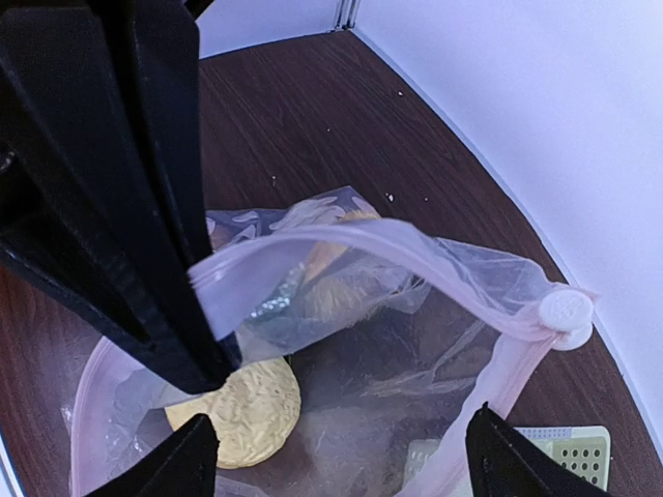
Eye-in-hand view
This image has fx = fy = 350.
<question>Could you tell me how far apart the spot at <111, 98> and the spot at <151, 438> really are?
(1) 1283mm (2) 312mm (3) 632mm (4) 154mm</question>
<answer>2</answer>
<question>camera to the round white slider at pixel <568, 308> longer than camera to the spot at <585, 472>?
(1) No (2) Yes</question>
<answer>1</answer>
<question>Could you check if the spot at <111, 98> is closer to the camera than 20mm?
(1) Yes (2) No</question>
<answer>2</answer>
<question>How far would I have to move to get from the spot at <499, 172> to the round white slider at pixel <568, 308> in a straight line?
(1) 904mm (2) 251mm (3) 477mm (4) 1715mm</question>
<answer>3</answer>
